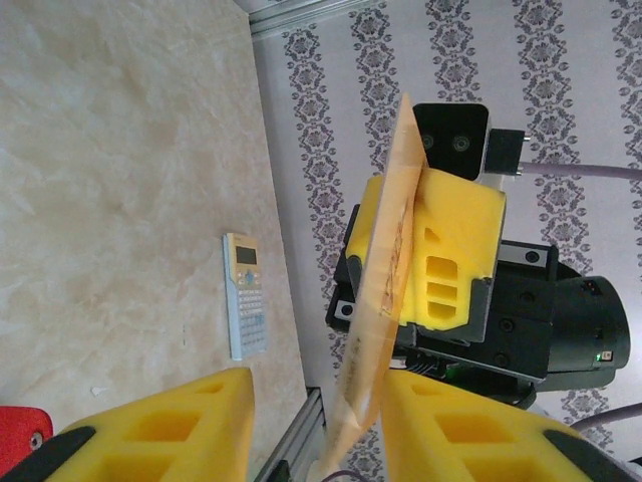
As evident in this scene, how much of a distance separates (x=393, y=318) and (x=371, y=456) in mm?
785

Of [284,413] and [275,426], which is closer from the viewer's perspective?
[275,426]

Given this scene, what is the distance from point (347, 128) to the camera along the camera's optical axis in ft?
2.430

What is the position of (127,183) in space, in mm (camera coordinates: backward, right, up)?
(-365, -173, 57)

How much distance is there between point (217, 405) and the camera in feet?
0.235

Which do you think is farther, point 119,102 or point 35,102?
point 119,102

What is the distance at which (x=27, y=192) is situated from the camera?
0.271 m

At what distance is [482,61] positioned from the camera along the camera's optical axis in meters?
0.665

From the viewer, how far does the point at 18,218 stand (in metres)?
0.263

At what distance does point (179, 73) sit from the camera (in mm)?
468

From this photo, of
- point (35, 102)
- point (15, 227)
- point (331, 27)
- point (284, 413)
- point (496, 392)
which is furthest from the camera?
point (331, 27)

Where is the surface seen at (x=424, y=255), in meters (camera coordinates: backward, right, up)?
(-0.130, 0.036, -0.004)

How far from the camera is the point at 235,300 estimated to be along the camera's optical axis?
50.1 cm

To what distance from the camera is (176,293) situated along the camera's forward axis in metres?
0.410

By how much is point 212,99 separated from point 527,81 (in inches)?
20.07

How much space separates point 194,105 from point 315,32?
37.4 cm

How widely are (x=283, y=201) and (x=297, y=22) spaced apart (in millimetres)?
340

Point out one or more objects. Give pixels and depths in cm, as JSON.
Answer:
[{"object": "tan credit card", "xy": [385, 261], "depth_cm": 10.0}]
